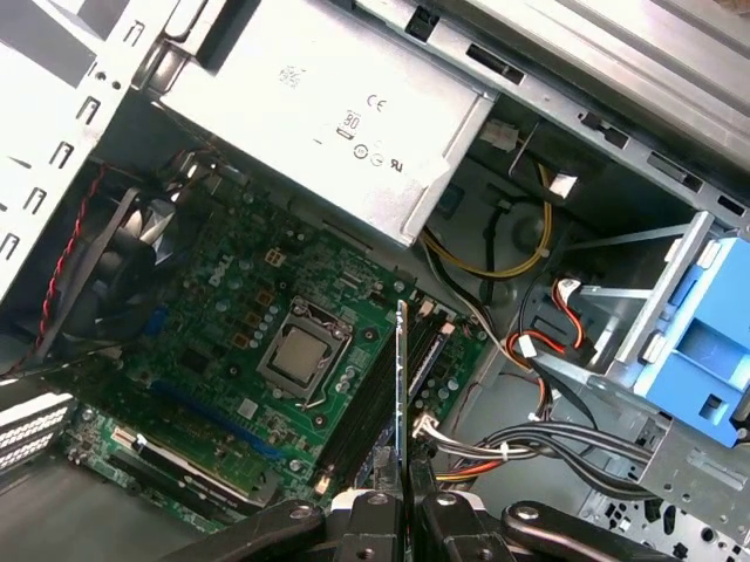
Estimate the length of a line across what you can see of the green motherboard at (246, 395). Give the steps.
Real span ≈ 24.5 cm
Opposite edges: (164, 507), (356, 248)
Span in the image = √((356 − 164)² + (507 − 248)²) = 322 px
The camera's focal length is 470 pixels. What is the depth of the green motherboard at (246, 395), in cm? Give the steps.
Distance from the camera = focal length × real span ÷ span in the image = 470 × 24.5 ÷ 322 = 35.8 cm
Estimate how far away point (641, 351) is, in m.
0.21
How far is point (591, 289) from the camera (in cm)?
28.3
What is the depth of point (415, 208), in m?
0.21
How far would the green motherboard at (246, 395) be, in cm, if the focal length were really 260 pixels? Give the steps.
Distance from the camera = focal length × real span ÷ span in the image = 260 × 24.5 ÷ 322 = 19.8 cm
